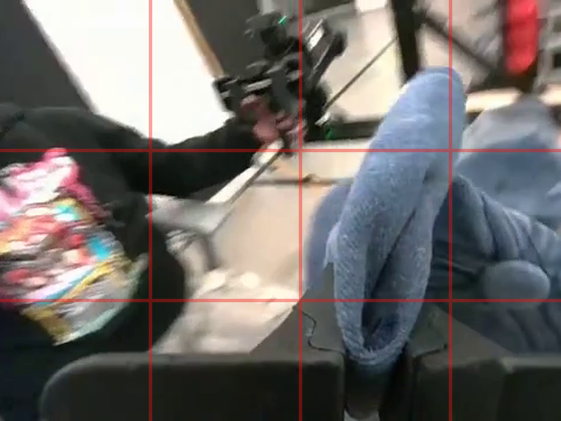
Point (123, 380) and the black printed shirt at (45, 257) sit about 614 mm from each other.
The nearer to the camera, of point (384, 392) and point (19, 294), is point (384, 392).
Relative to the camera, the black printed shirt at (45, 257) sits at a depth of 560 mm.
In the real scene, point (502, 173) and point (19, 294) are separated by 632 mm, point to point.
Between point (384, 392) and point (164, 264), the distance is 684 mm.
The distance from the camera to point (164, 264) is 713 mm.
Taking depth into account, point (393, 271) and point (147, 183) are 713 mm apart.
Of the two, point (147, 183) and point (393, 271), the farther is point (147, 183).
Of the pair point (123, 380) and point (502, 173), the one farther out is point (502, 173).
